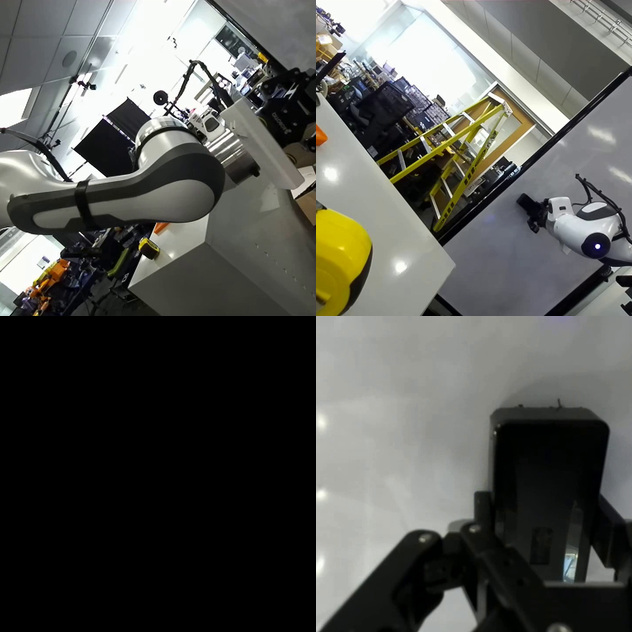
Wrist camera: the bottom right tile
Along the viewing direction, how far away is the black block at 549,461, in cm? Leave out the unit.
=> 13.9
Please tell me the depth of the duster at 369,448 as seen from the camera. In cm, please. Leave out the unit.
=> 15.7
How far back from the surface at 359,376 is the surface at 368,572 along the optical axis, in cm? Leave out the unit.
=> 4.0
How far back from the lens is the surface at 451,376, in cm? Leave out the unit.
=> 14.9
